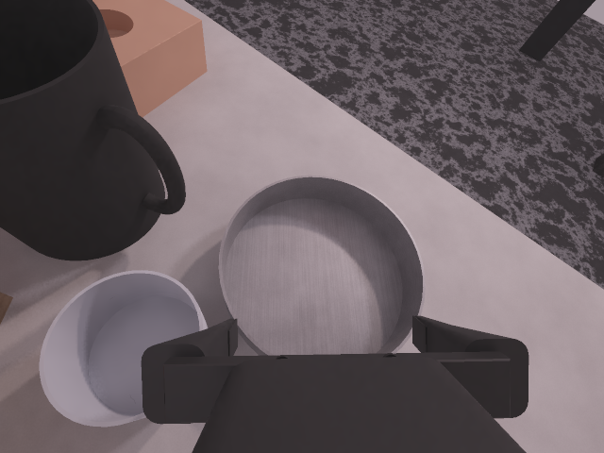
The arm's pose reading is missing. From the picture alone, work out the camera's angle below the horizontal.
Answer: 60°.
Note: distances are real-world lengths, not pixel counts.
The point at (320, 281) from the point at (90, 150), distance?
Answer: 15.5cm.
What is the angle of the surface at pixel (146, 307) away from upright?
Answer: 90°.
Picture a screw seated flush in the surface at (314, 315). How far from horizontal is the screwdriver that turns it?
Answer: 90°.
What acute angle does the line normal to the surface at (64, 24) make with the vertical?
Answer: 90°.
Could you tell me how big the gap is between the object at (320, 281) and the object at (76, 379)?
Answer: 1.4cm.
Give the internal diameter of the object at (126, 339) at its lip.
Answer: 6.4cm.
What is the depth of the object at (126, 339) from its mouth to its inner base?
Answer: 4.2cm.
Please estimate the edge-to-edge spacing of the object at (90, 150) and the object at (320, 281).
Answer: 2.9cm.
